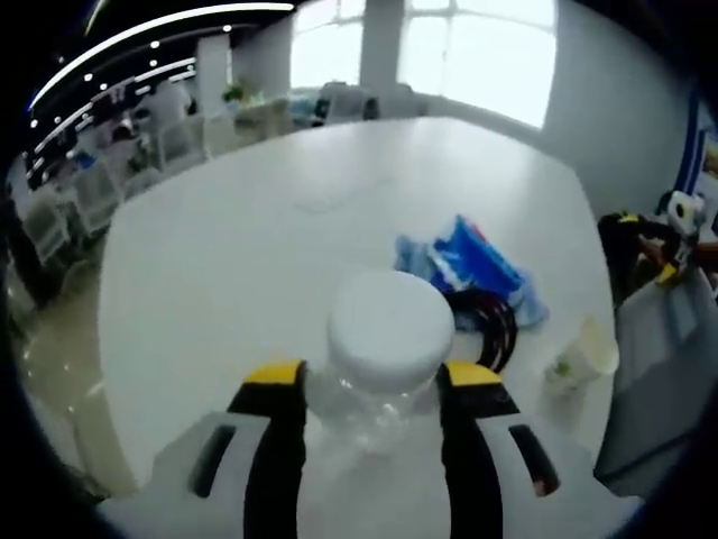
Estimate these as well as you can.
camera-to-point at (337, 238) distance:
14.1 inches
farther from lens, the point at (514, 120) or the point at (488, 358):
The point at (514, 120)
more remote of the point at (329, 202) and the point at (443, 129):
The point at (443, 129)
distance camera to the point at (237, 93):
90.6 inches
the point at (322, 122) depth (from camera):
84.0 inches
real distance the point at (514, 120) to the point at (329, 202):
93.4 inches
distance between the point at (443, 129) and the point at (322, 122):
58.5 inches
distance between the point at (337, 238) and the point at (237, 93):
137.6 inches
